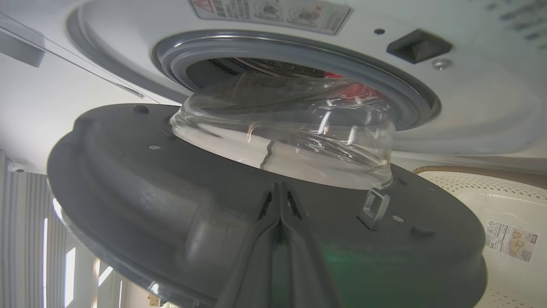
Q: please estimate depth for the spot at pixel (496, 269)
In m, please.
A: I'd estimate 0.381 m.
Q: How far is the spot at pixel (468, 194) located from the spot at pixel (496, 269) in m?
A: It comes to 0.160 m.
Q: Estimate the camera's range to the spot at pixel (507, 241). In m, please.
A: The depth is 0.385 m.
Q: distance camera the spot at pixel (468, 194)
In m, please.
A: It's roughly 0.382 m from the lens.
